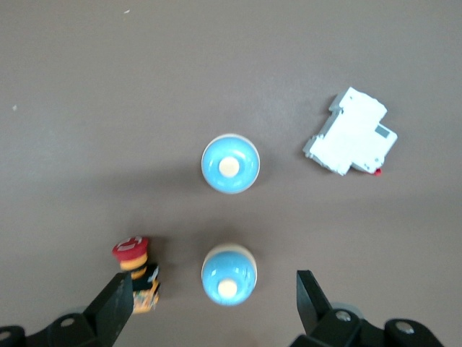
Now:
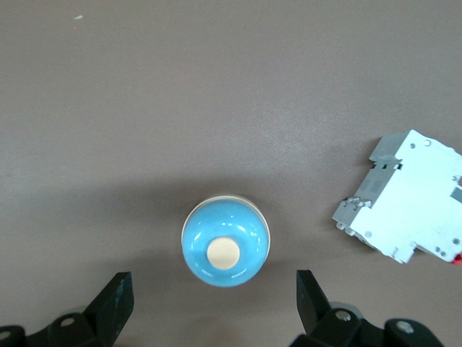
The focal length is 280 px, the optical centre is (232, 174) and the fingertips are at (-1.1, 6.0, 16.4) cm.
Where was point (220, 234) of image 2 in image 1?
[227, 155]
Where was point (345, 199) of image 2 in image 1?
[311, 137]
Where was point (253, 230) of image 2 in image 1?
[248, 153]
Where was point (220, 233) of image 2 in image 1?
[227, 155]
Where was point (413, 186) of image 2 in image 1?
[351, 124]
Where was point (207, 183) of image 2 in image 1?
[218, 128]
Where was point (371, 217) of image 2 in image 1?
[323, 145]
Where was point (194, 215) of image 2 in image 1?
[210, 147]
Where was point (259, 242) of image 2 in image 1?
[252, 161]
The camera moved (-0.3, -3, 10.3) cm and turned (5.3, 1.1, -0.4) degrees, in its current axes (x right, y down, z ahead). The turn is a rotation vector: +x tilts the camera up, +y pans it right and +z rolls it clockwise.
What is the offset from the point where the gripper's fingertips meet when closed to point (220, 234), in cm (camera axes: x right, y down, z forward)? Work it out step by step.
Match in image 1: (227, 155)
Lens distortion: small
Corrected for the turn = (227, 155) rotated by (-5.3, -1.1, 0.4) degrees = (222, 181)
Parallax in y = 181 - 234 = -53 px
Pixels from centre = 181 - 174 = 7 px
Depth = (focal length * move down - pixels from centre * move ahead) / parallax = (280 * (-3) - 7 * 10.3) / (-53) = (-840 - 72.1) / (-53) = -912.1 / (-53) = 17.2 cm
Right of the camera = (x - centre x) * depth / focal length = (220 - 232) * 17.2 / 280 = -0.7 cm
Down from the camera = (y - centre y) * depth / focal length = (234 - 174) * 17.2 / 280 = 3.7 cm
From the fingertips = (right, down, depth) - fingertips = (-0.7, 3.7, 17.2) - (-1.1, 6.0, 16.4) = (0.4, -2.3, 0.8) cm
Between the fingers? no
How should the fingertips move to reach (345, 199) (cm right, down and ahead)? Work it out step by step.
Match in image 1: (311, 137)
Lens distortion: small
Corrected for the turn = (311, 137) rotated by (-5.3, -1.1, 0.4) degrees = (305, 164)
Parallax in x = 305 - 345 = -40 px
Pixels from centre = 305 - 232 = 73 px
Depth = (focal length * move right - pixels from centre * move ahead) / parallax = (280 * (-0.3) - 73 * 10.3) / (-40) = (-84 - 751.9) / (-40) = -835.9 / (-40) = 20.9 cm
Right of the camera = (x - centre x) * depth / focal length = (345 - 232) * 20.9 / 280 = 8.4 cm
Down from the camera = (y - centre y) * depth / focal length = (199 - 174) * 20.9 / 280 = 1.9 cm
From the fingertips = (right, down, depth) - fingertips = (8.4, 1.9, 20.9) - (-1.1, 6.0, 16.4) = (9.5, -4.1, 4.5) cm
Between the fingers? no
